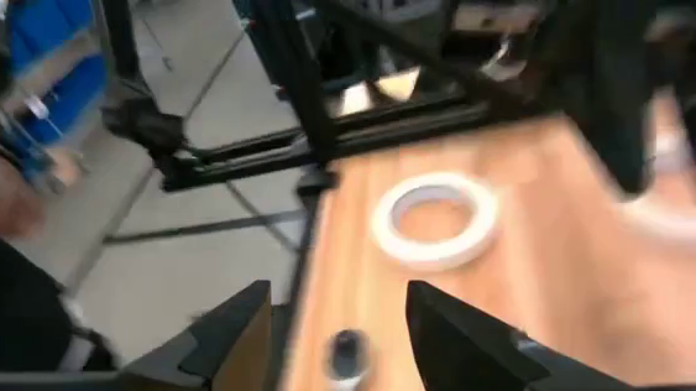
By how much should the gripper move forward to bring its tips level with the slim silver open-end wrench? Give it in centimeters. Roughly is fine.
17 centimetres
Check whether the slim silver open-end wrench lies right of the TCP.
Yep
